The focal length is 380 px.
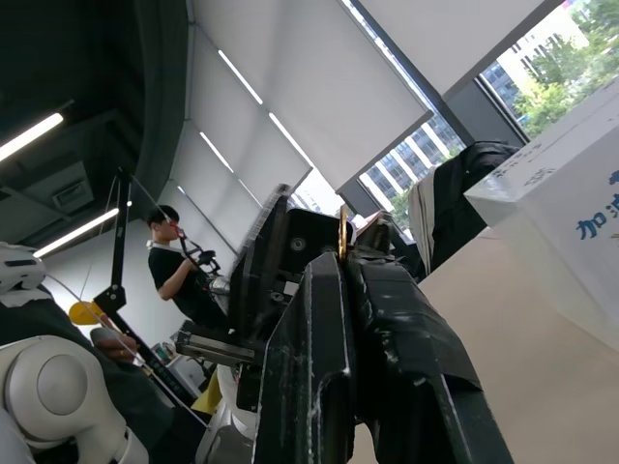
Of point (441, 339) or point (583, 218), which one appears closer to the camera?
point (441, 339)

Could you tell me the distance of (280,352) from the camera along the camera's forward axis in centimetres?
6.3

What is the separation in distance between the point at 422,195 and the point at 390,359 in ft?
3.483

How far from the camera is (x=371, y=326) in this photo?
6.3 centimetres

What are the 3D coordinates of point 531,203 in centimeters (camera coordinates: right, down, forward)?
(13.4, -1.7, 22.2)

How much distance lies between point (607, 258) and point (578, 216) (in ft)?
0.099

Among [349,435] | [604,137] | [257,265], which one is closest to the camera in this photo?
[349,435]

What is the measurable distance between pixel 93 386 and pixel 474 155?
918 mm

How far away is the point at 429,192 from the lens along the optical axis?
1038 mm

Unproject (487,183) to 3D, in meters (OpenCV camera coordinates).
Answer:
(0.153, -0.041, 0.313)

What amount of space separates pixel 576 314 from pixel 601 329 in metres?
0.025

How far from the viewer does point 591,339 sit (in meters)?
0.240

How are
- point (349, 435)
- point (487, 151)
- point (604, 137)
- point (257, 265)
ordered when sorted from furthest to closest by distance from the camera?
point (487, 151) → point (604, 137) → point (257, 265) → point (349, 435)

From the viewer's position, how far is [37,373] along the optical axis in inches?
10.07

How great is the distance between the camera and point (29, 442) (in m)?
0.252

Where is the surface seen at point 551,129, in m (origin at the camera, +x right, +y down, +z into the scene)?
(0.201, -0.084, 0.303)

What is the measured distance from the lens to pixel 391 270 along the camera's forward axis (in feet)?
0.250

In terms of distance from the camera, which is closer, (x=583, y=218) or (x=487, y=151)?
(x=583, y=218)

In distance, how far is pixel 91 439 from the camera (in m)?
0.275

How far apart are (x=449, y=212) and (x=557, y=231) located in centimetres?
76.4

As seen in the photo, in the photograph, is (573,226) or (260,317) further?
(573,226)

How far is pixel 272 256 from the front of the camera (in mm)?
152
